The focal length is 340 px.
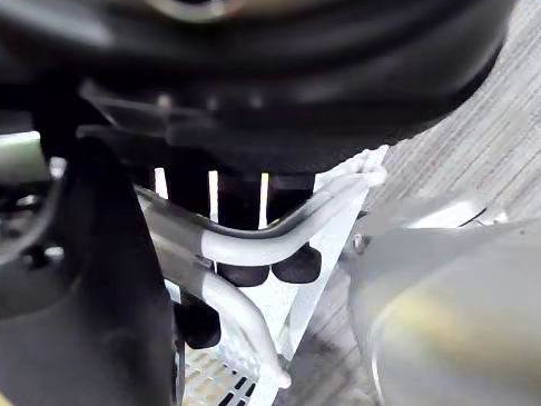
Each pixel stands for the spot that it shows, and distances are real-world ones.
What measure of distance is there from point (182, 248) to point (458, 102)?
6.7 cm

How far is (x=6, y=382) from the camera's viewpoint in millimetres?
47

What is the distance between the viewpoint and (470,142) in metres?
0.603

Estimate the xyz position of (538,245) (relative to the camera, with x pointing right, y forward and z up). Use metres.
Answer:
(0.098, 0.129, -0.016)

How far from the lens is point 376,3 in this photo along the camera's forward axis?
0.046 m

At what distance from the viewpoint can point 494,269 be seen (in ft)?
0.425

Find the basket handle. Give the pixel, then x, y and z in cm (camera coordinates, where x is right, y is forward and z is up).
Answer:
[254,244], at (-0.4, 8.2, -1.0)

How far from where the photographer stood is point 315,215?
0.330 ft

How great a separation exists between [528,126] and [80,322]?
2.345ft

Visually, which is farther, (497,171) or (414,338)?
(497,171)

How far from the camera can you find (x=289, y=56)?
0.047 meters

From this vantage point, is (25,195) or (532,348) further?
(532,348)

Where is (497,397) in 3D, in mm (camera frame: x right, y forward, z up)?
(64, 96, -55)

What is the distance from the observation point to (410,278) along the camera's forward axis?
6.34 inches

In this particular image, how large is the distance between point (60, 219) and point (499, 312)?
129 millimetres

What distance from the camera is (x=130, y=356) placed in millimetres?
53

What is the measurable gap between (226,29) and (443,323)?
0.125 meters
